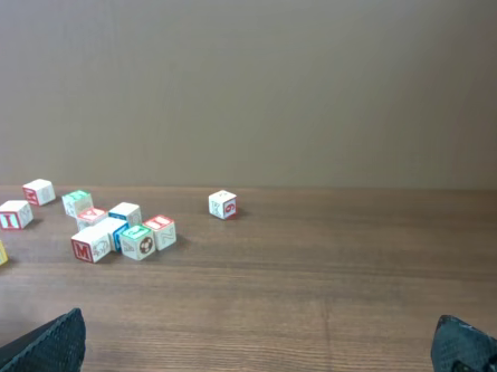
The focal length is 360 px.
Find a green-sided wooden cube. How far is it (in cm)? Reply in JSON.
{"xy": [136, 236], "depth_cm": 42.9}
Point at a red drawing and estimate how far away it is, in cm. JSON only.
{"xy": [82, 249], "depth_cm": 42.8}
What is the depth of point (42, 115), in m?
0.593
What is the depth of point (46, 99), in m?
0.582
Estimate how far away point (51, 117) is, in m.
0.595
